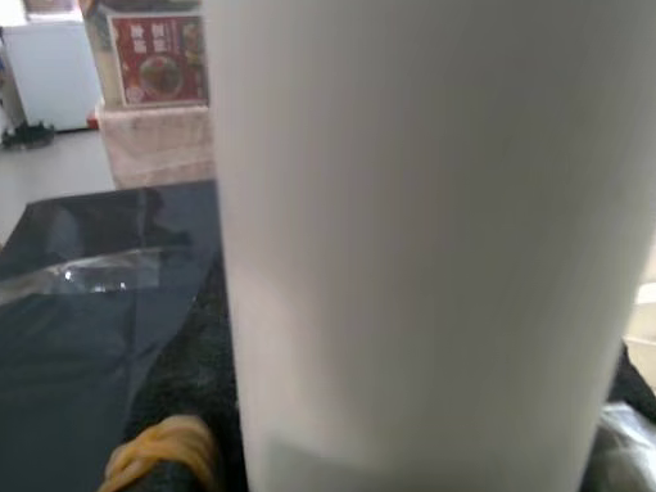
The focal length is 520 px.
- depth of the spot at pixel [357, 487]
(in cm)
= 7
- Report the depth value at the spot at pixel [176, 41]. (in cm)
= 106
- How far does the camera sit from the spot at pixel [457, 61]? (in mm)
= 47
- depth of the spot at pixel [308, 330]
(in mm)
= 61
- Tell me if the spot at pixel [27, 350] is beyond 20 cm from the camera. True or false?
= True
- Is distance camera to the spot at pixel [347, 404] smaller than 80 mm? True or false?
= True
